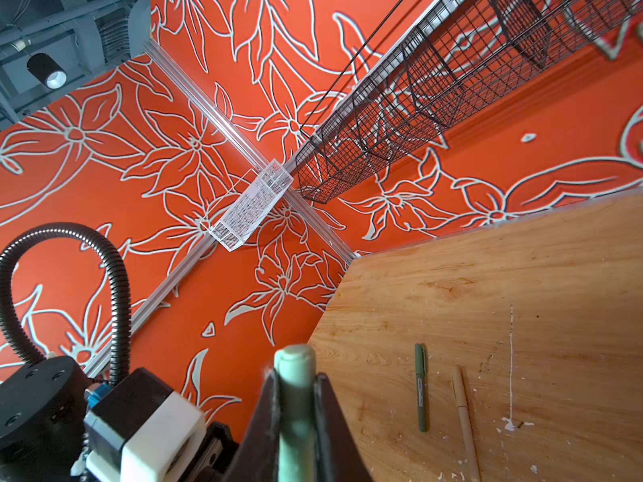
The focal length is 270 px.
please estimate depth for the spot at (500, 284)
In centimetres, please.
50.4 cm
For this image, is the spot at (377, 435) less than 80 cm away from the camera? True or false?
True
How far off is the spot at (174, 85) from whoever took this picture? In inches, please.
32.3 in
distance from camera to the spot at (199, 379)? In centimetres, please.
70.5 cm
